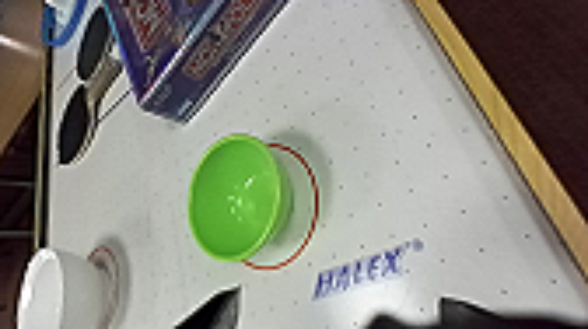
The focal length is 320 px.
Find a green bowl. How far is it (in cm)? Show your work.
Location: (239, 208)
Endpoints: (190, 197), (281, 197)
Apparent size = 281 − 190 = 91 px
Real size ≈ 9.0 cm
Distance from the camera = focal length × real size / apparent size = 320 × 9.0 / 91 = 31.6 cm
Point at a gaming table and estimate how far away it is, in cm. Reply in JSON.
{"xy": [421, 159], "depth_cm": 23.4}
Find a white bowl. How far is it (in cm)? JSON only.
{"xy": [61, 288], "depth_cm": 39.1}
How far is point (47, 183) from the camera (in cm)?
70.0
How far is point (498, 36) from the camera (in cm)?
92.3
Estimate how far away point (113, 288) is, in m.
0.46
